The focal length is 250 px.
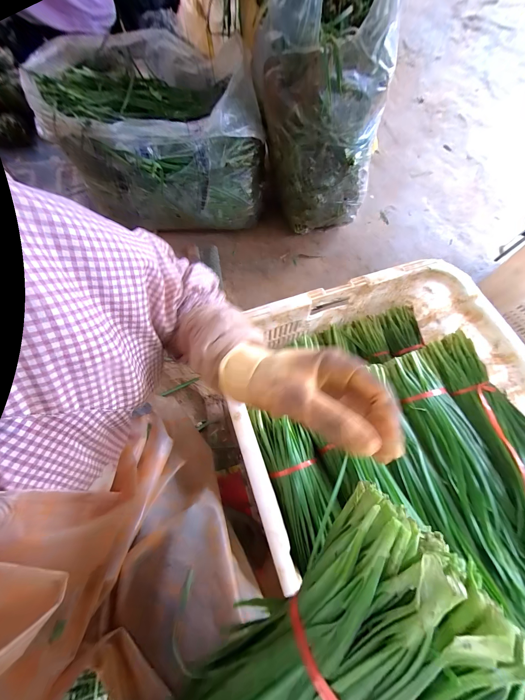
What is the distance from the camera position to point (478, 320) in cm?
44.1

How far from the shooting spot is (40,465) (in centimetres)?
17.7

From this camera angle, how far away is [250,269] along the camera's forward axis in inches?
35.10

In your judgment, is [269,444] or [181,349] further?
[269,444]

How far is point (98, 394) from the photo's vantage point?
190mm

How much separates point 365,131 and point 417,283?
0.476 meters

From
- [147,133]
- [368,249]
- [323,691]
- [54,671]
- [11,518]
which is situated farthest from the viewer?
[368,249]

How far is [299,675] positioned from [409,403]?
367 mm

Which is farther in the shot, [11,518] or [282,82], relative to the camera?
[282,82]

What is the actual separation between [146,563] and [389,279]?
0.537 m

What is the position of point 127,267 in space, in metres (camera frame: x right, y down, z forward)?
(-0.106, -0.064, 0.196)

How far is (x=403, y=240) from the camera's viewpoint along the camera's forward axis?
39.05 inches

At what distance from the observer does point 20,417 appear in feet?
0.506

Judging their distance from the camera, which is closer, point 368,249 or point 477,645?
point 477,645

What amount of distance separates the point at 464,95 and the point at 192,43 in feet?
4.603

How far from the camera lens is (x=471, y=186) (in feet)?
3.640

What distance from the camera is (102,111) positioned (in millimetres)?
605

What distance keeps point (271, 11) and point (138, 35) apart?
0.352m

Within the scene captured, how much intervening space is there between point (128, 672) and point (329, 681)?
8.81 inches

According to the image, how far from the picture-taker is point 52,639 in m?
0.232

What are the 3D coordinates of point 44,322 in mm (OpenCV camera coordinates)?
(-123, -16, 142)

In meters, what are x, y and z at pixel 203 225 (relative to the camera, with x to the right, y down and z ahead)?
(-0.203, -0.430, 0.867)

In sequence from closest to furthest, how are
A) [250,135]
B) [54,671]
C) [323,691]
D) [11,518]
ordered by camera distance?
[323,691] < [11,518] < [54,671] < [250,135]
